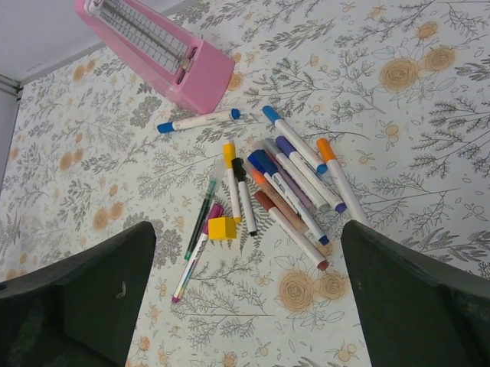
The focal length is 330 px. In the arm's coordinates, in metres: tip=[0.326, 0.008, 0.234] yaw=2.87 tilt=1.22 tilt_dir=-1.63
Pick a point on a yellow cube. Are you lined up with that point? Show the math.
Yellow cube: at (223, 231)
Where the gripper would land if it went straight down: (360, 260)
Error right in the picture ≈ -0.153 m
Error up in the picture ≈ 0.038 m
Picture right, in the arm's axes = (cos(yaw), sin(yaw)) = (cos(2.87), sin(2.87)) = (-0.963, 0.268)
Picture up, in the arm's axes = (-sin(yaw), cos(yaw)) = (-0.268, -0.963)
Move = error right × picture right + error up × picture up = -0.153 × (-0.963, 0.268) + 0.038 × (-0.268, -0.963) = (0.137, -0.078) m
New position = tip + move = (0.326, 0.008) + (0.137, -0.078) = (0.463, -0.070) m
Distance to move = √(0.137² + (-0.078)²) = 0.158 m
Lined up (within 0.02 m)? 0.158 ≥ 0.02, so no
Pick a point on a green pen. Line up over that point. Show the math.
Green pen: at (218, 171)
Where the gripper would land if it went straight down: (360, 260)
Error right in the picture ≈ -0.177 m
Error up in the picture ≈ 0.126 m
Picture right, in the arm's axes = (cos(yaw), sin(yaw)) = (cos(2.87), sin(2.87)) = (-0.963, 0.268)
Picture up, in the arm's axes = (-sin(yaw), cos(yaw)) = (-0.268, -0.963)
Move = error right × picture right + error up × picture up = -0.177 × (-0.963, 0.268) + 0.126 × (-0.268, -0.963) = (0.137, -0.169) m
New position = tip + move = (0.326, 0.008) + (0.137, -0.169) = (0.463, -0.161) m
Distance to move = √(0.137² + (-0.169)²) = 0.218 m
Lined up already (within 0.02 m)? 0.218 ≥ 0.02, so no
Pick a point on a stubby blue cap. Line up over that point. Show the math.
Stubby blue cap: at (164, 128)
Where the gripper would land if it went straight down: (360, 260)
Error right in the picture ≈ -0.272 m
Error up in the picture ≈ 0.210 m
Picture right, in the arm's axes = (cos(yaw), sin(yaw)) = (cos(2.87), sin(2.87)) = (-0.963, 0.268)
Picture up, in the arm's axes = (-sin(yaw), cos(yaw)) = (-0.268, -0.963)
Move = error right × picture right + error up × picture up = -0.272 × (-0.963, 0.268) + 0.210 × (-0.268, -0.963) = (0.206, -0.275) m
New position = tip + move = (0.326, 0.008) + (0.206, -0.275) = (0.532, -0.267) m
Distance to move = √(0.206² + (-0.275)²) = 0.344 m
Lined up already (within 0.02 m)? 0.344 ≥ 0.02, so no
